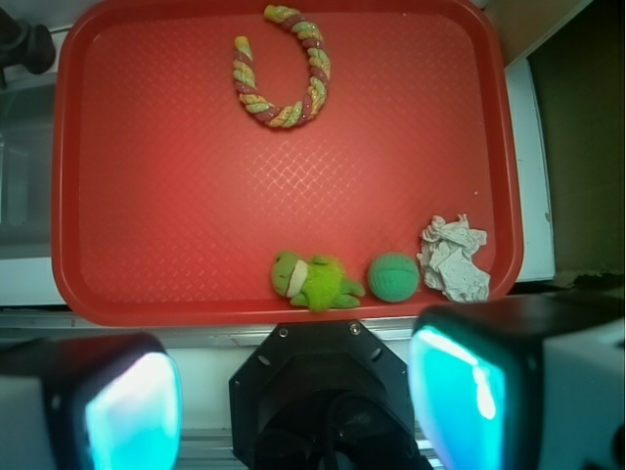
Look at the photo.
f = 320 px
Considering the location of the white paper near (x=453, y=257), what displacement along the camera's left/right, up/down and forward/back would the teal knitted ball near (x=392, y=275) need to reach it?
Right 4.7 cm, then up 1.5 cm, then back 0.3 cm.
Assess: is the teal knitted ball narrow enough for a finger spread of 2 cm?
No.
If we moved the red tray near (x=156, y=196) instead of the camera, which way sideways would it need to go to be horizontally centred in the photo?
Right.
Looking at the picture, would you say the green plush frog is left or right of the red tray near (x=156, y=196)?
Right.
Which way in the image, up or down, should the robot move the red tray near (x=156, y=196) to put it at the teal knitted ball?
Down.
